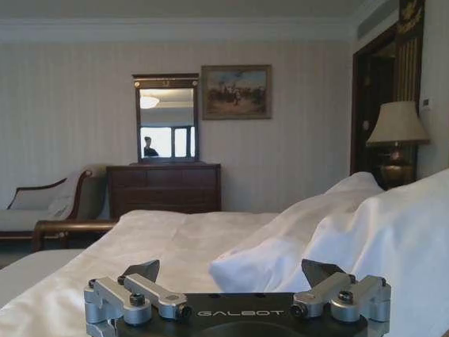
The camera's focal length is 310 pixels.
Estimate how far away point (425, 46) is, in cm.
238.1
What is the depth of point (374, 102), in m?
3.400
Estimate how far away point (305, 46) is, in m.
3.537
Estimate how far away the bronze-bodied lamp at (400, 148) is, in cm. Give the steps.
Actual size ≈ 59.4 cm
Edge pixels: (383, 105), (412, 177)
Size in the image = sqrt((412 - 383)^2 + (177 - 105)^2) = 78 px
Depth = focal length * actual size / size in the image = 310 * 59.4 / 78 = 236.1 cm
